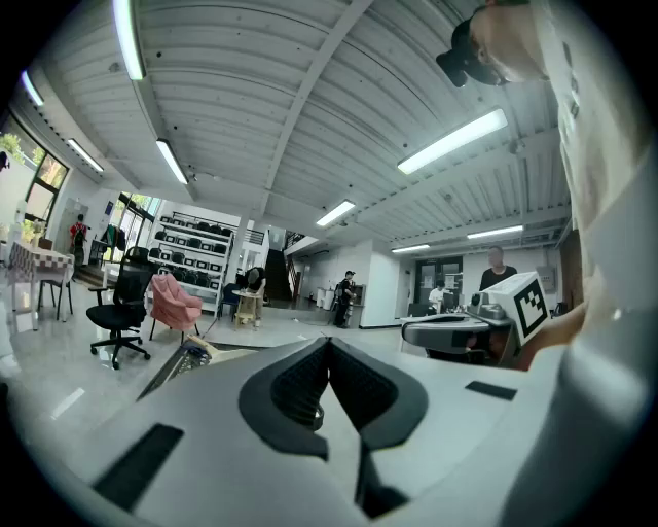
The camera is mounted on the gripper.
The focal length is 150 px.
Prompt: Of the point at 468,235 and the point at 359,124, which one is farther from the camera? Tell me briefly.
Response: The point at 468,235, I'd say.

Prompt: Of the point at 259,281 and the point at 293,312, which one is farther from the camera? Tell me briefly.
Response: The point at 293,312, I'd say.

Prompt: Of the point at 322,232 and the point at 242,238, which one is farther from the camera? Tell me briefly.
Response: The point at 322,232, I'd say.

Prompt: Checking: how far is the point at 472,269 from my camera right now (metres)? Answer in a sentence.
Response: It's 3.94 meters away.

